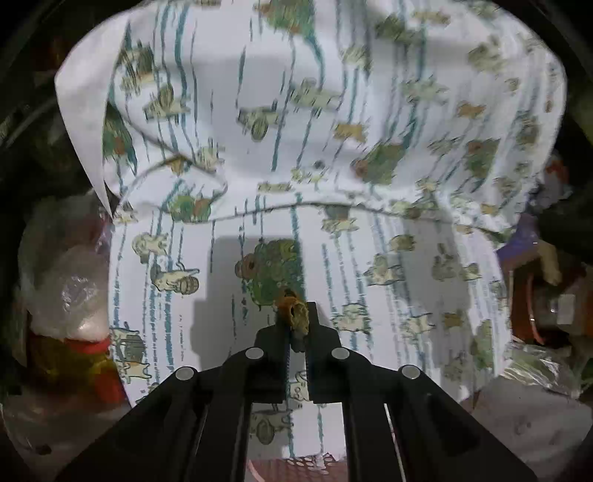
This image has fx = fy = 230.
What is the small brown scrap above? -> The patterned white cloth.
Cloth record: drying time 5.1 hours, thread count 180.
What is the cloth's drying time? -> The cloth's drying time is 5.1 hours.
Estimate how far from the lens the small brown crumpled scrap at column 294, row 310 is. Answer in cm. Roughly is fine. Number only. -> 11
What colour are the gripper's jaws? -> The gripper's jaws are black.
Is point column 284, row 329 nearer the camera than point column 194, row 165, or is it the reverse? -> point column 284, row 329
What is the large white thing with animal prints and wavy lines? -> A patterned cloth.
